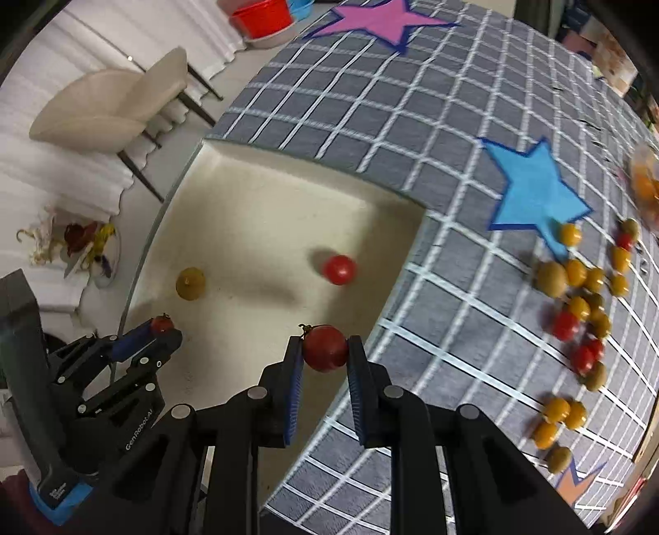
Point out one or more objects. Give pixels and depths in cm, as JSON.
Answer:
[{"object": "grey checked counter", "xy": [412, 102], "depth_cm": 18.1}]

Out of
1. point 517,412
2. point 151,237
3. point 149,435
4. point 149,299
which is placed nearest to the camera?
point 149,435

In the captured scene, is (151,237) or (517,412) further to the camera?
(151,237)

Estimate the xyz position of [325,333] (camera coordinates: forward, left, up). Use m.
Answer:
(0.106, 0.000, -0.023)

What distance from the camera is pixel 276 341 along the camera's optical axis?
7.18 inches

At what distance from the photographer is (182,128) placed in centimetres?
104.4

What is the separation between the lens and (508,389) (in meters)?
0.138

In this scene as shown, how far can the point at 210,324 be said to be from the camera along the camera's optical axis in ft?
0.650

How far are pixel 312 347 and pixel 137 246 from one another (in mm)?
1313

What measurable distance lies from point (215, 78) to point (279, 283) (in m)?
1.615

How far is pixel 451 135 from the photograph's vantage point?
170mm

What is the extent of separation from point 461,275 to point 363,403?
12.9 cm

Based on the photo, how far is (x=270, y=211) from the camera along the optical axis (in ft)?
0.649

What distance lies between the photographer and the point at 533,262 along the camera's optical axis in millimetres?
143

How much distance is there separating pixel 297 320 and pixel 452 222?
0.134 meters

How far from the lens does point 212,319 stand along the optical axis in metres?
0.198

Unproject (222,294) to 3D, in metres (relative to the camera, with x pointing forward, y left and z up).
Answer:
(0.199, 0.085, -0.011)

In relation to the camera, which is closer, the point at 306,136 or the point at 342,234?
the point at 342,234
